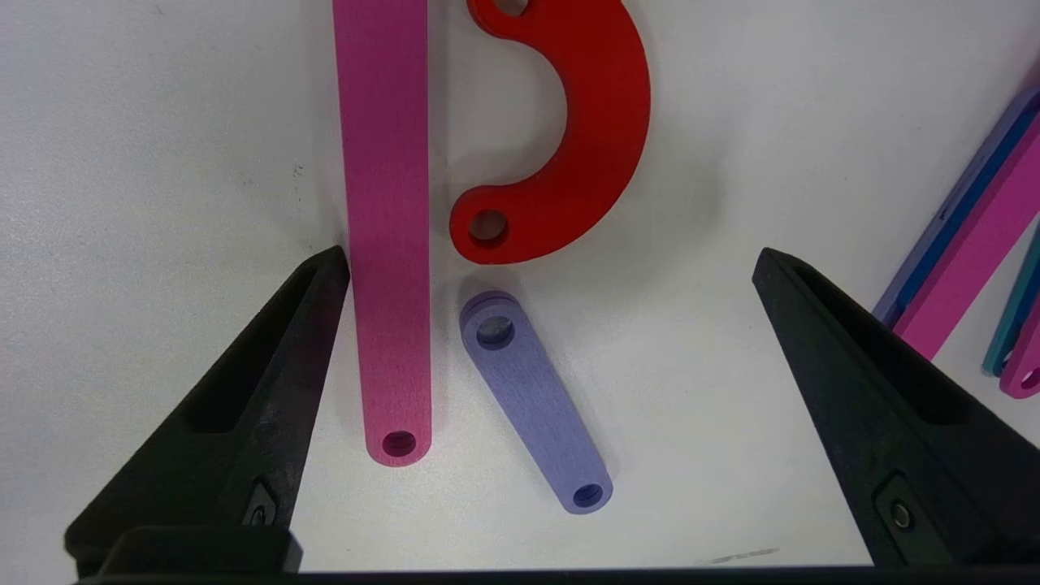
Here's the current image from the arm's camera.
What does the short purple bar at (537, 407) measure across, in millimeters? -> 19mm
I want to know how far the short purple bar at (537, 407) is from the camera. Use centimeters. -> 15.2cm
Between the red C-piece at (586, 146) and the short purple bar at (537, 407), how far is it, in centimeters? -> 7.4cm
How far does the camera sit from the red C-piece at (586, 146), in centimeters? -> 12.4cm
